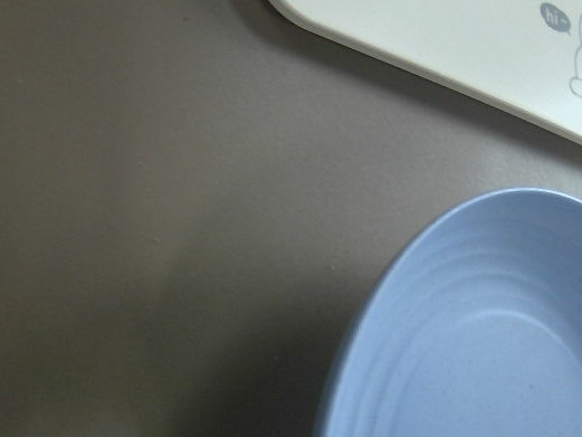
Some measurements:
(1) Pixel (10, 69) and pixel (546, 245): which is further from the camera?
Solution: pixel (546, 245)
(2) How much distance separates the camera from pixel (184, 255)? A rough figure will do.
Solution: approximately 19 centimeters
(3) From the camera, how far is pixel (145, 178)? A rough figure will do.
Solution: approximately 19 centimeters
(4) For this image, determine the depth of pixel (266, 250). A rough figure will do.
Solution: approximately 21 centimeters
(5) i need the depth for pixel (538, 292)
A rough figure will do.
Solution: approximately 22 centimeters
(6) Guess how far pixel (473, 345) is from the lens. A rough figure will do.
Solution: approximately 20 centimeters
